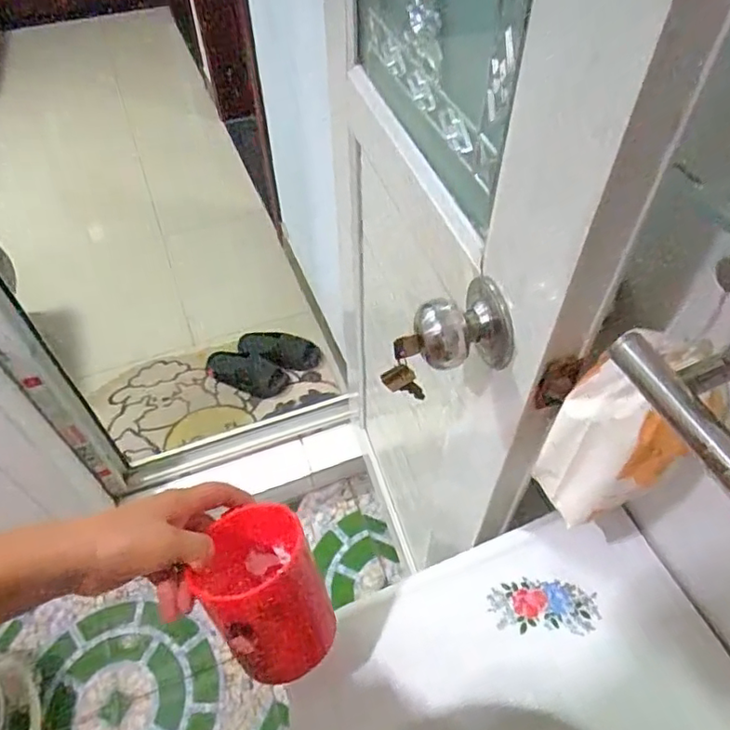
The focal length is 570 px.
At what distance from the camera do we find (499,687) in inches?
18.95

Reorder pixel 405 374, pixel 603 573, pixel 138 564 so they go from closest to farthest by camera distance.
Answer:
pixel 138 564, pixel 405 374, pixel 603 573

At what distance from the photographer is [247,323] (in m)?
1.810

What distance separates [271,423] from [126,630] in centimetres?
51.6

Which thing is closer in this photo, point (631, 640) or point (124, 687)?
point (631, 640)

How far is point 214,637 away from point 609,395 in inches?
42.04

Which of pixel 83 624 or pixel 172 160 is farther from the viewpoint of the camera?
pixel 172 160

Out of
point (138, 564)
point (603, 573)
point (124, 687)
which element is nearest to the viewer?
point (138, 564)

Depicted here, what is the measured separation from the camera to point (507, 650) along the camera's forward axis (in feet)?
1.608

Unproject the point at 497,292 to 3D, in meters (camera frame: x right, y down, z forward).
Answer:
(0.098, -0.054, 0.423)

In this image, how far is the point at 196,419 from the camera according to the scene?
62.25 inches

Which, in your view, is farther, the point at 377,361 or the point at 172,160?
the point at 172,160

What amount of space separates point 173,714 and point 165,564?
90.6cm

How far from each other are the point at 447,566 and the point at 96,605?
39.11 inches

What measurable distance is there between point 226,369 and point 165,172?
611mm

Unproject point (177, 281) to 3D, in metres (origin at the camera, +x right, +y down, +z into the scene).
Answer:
(-0.611, -0.272, 1.856)

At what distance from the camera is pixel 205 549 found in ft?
1.296

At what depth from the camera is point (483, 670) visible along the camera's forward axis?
488 millimetres

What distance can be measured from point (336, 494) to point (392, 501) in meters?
0.140

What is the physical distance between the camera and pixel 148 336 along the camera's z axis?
190.8 cm

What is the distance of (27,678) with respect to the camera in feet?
3.719

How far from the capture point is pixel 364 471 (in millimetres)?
1331

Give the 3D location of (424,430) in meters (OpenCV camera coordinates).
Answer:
(0.131, 0.143, 1.255)
